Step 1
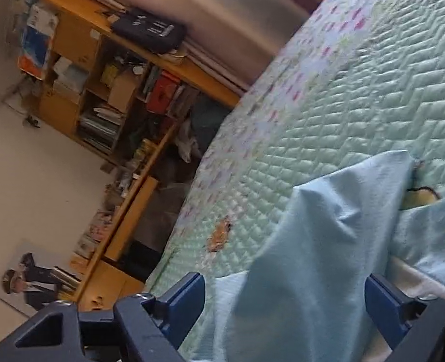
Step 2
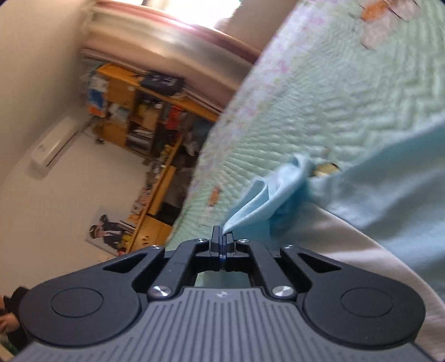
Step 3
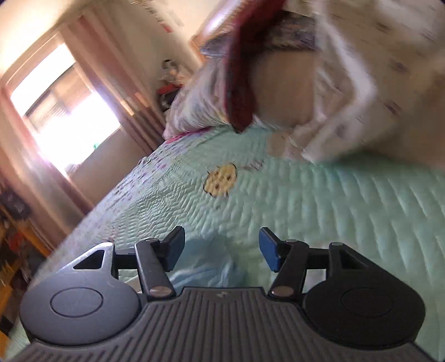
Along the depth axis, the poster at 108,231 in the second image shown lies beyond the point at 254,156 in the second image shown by 1.45 m.
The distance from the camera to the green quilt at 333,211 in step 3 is 0.17 m.
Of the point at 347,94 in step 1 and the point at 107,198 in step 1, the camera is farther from the point at 107,198 in step 1.
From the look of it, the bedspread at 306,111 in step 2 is 0.28 m from the camera.
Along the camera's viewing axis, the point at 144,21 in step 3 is 1.69 m out.
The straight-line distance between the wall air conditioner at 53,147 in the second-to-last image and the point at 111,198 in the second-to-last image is 1.03 m.
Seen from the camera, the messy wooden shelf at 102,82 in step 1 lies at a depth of 2.39 m.
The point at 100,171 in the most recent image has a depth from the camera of 2.06 m.
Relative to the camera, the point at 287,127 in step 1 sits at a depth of 0.58 m.
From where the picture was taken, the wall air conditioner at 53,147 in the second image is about 1.88 m away.
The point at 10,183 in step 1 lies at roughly 2.18 m from the camera.
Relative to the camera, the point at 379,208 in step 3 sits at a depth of 0.14 m.
